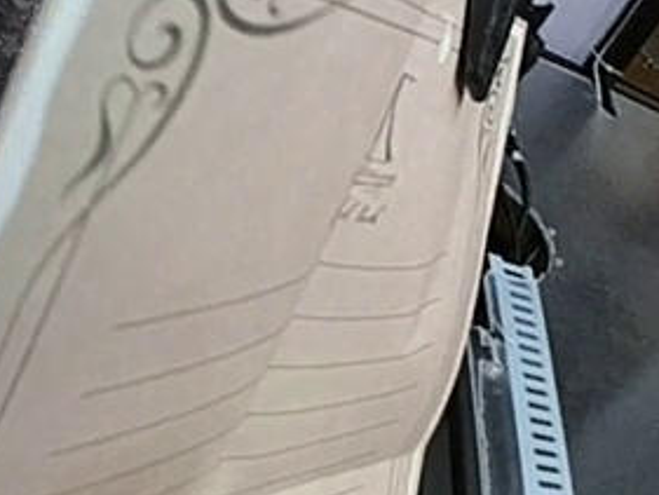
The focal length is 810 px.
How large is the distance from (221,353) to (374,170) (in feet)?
0.141

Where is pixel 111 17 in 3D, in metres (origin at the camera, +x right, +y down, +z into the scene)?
(-0.021, -0.023, 0.075)

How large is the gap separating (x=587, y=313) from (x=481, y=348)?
124 millimetres

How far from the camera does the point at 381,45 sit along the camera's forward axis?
12.5cm

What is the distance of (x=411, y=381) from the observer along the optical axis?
0.207 meters

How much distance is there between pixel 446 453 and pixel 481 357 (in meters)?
0.075

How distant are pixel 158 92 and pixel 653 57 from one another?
3562mm

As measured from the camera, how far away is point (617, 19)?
0.802 metres

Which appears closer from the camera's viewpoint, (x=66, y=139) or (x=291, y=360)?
(x=66, y=139)

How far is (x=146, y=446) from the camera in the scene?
0.119m

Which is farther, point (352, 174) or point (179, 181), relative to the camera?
point (352, 174)

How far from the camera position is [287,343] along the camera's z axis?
144 millimetres

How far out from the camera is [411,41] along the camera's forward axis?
5.29 inches

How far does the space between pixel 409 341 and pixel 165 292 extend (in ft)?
0.328

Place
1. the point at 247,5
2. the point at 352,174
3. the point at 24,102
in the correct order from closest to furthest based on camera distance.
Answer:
1. the point at 24,102
2. the point at 247,5
3. the point at 352,174

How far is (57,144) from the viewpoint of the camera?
77mm

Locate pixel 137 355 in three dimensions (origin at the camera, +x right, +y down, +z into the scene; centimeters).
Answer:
(-2.5, 1.5, 10.5)

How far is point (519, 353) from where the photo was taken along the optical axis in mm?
513

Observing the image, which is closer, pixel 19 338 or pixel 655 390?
pixel 19 338

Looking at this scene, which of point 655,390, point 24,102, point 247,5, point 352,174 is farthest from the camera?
point 655,390

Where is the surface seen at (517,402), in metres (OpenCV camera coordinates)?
(0.117, 0.095, 0.484)

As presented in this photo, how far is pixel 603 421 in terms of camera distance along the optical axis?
509 millimetres

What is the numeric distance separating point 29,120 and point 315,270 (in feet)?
0.242
